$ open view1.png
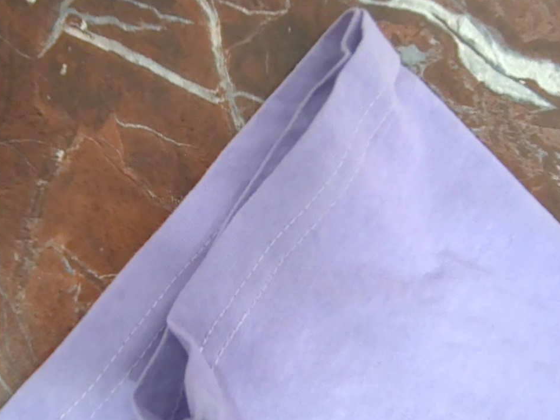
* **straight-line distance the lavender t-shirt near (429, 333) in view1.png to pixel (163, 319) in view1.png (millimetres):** 89
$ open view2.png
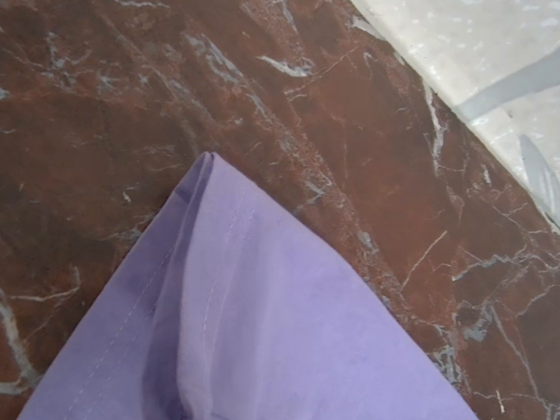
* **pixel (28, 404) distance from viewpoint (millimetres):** 114
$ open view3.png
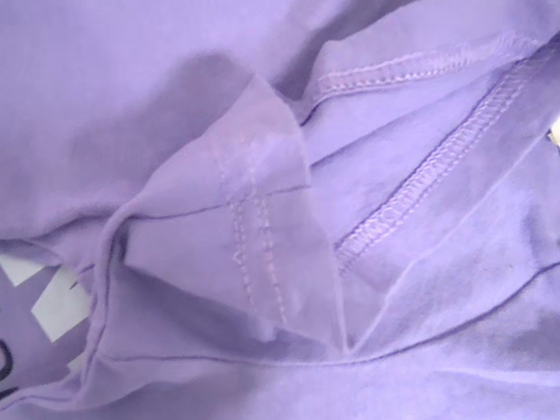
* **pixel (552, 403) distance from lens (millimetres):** 151
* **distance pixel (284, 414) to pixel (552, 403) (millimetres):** 92
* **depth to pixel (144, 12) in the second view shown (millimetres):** 181
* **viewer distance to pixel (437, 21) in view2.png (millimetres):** 318
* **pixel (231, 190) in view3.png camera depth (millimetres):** 93
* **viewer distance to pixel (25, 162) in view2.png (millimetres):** 132
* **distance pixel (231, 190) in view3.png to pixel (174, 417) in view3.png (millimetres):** 66
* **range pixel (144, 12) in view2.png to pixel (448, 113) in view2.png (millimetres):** 222
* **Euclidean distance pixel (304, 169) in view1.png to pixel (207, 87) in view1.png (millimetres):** 39
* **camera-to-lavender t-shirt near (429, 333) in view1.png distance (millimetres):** 144
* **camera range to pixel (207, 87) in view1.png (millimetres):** 123
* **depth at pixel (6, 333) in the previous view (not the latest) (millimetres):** 115
